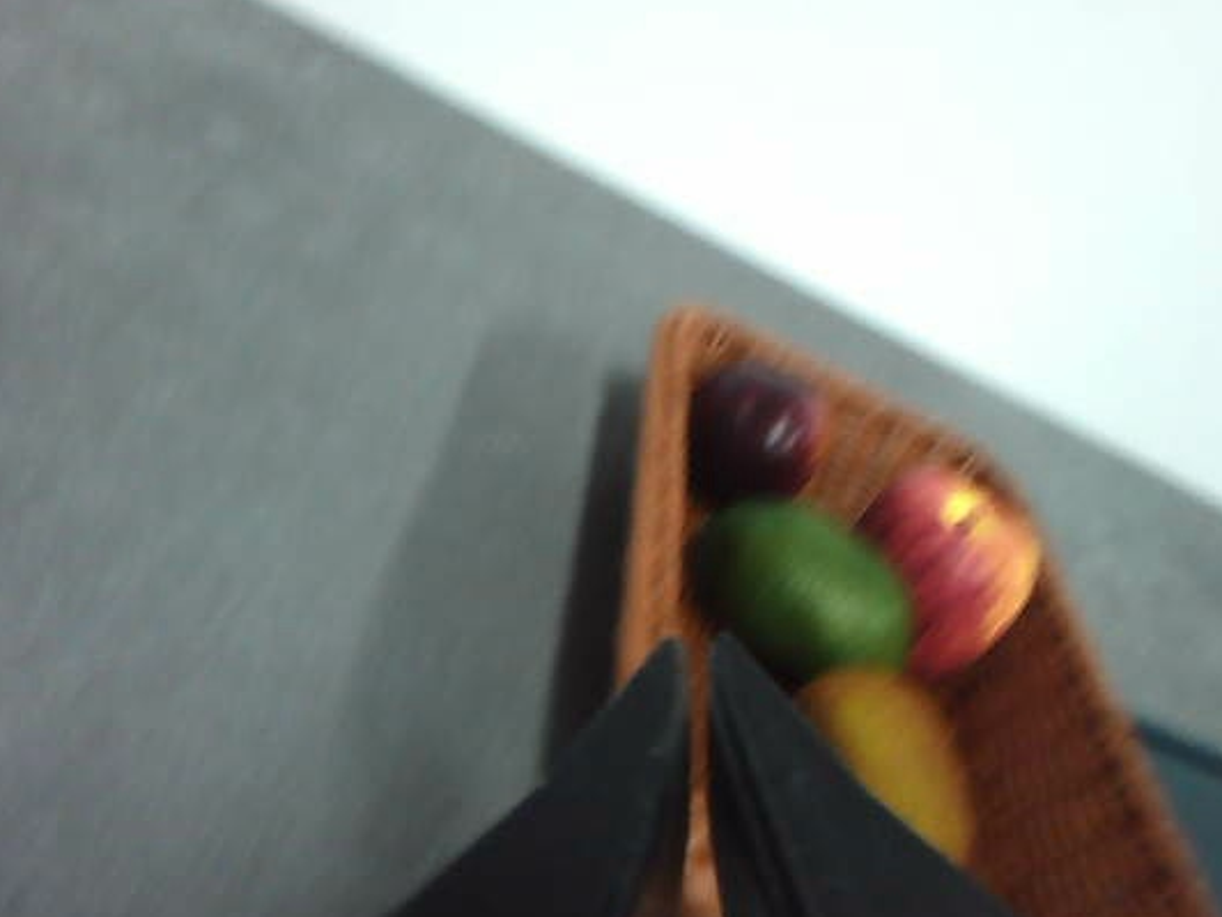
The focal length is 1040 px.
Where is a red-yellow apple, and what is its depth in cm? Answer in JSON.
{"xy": [958, 559], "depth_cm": 38.6}
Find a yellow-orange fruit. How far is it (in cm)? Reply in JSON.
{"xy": [892, 750], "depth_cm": 30.0}
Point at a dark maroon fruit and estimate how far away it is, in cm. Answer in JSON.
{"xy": [749, 433], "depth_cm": 41.5}
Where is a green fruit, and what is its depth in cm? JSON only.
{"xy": [809, 584], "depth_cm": 35.1}
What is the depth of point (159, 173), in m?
0.447
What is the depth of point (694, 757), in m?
0.324
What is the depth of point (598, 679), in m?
0.342
